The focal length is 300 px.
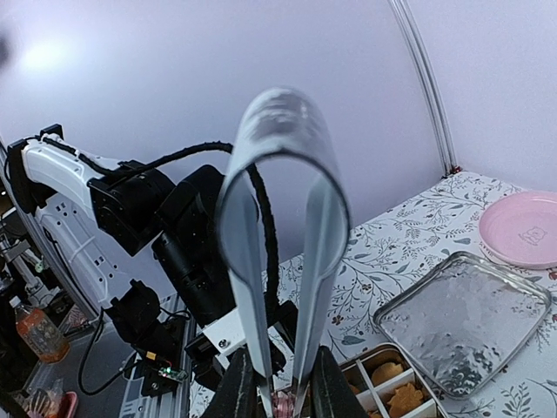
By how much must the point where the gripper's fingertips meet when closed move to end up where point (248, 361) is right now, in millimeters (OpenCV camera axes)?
(-10, -10, -19)

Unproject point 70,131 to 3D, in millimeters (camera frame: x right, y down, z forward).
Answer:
(-458, -164, 524)

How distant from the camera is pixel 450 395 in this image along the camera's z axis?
22.2 cm

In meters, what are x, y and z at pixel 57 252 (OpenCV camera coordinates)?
(-0.545, 0.111, 0.584)

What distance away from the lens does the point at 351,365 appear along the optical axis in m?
0.27

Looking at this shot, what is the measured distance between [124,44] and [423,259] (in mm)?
703

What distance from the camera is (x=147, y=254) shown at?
0.65 meters

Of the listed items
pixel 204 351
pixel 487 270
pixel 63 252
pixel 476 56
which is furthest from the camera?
pixel 476 56

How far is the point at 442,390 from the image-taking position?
23.6 cm

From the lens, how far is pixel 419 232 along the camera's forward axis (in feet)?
1.67

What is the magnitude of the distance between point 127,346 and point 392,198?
714mm

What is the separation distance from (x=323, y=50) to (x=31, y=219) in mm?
784

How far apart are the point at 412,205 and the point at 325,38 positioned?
41.2cm

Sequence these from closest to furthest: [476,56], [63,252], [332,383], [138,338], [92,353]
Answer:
1. [332,383]
2. [63,252]
3. [138,338]
4. [476,56]
5. [92,353]

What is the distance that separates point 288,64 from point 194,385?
2.042 feet

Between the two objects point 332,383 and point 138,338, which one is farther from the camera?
point 138,338

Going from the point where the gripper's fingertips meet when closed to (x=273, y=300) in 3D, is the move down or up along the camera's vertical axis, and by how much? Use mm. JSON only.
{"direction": "down", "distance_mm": 34}

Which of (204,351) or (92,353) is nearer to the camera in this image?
(204,351)

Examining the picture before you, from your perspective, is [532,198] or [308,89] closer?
[532,198]

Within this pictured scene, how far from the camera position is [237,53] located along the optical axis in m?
0.55

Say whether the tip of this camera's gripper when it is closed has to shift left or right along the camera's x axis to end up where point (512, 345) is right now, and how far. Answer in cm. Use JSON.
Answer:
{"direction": "right", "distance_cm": 25.7}

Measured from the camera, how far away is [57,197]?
0.37 m

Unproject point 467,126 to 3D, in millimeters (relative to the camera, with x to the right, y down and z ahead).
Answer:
(441, -187, 580)

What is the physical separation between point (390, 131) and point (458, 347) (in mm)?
522

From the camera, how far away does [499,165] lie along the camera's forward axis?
1.727 ft

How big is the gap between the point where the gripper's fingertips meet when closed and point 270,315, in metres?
0.18

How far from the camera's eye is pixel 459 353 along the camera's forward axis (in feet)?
0.87
